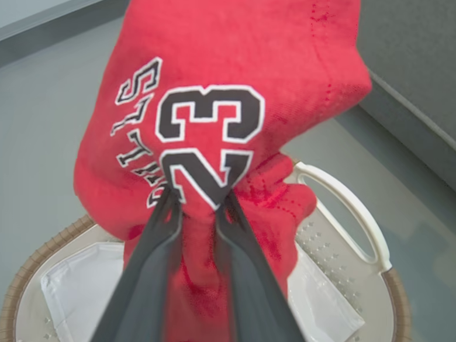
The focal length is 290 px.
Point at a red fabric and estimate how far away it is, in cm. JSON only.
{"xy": [250, 45], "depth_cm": 9.0}
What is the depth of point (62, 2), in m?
0.481
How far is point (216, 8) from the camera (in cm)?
9.4
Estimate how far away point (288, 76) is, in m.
0.087
